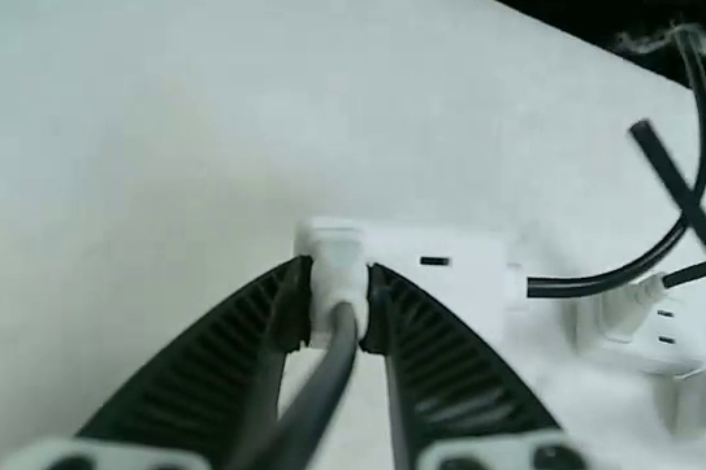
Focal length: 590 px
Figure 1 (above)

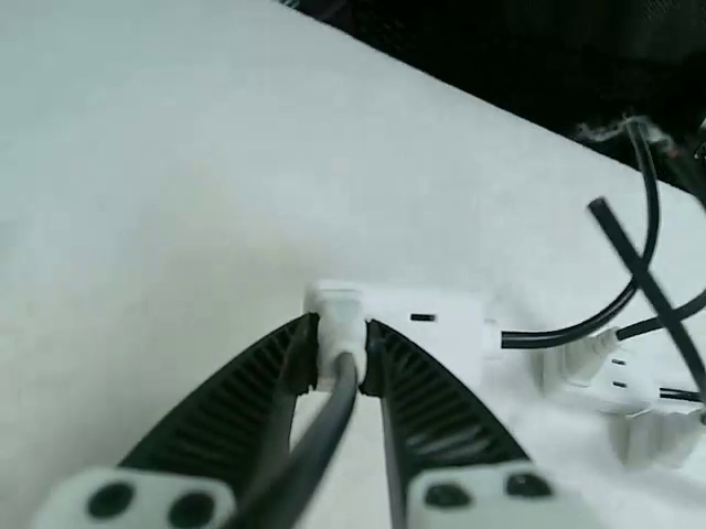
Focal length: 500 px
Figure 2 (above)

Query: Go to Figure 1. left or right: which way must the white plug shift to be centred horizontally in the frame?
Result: Left
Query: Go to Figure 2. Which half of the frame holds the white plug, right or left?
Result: Right
